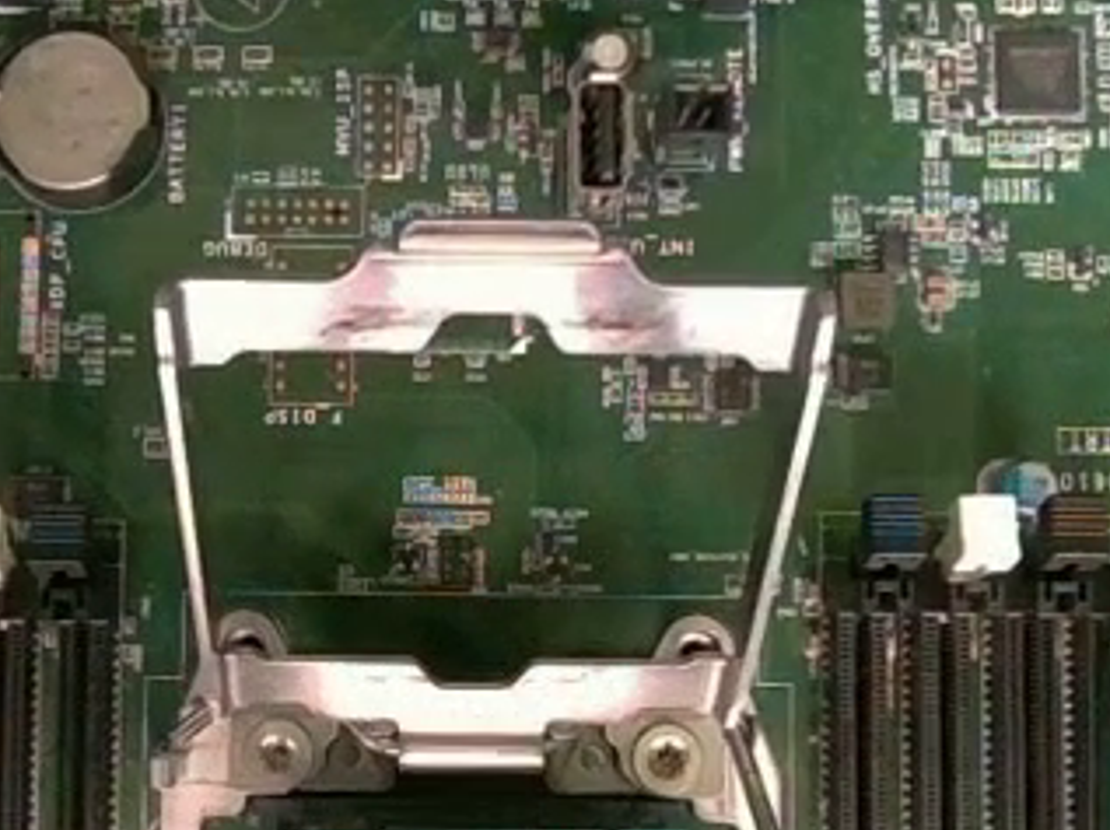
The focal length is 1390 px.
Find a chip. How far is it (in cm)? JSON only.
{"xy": [1031, 57], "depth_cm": 17.6}
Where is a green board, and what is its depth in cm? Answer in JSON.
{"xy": [978, 134], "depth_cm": 17.6}
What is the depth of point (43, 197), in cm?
17.4
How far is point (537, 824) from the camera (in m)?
0.15
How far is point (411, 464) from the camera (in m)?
0.17
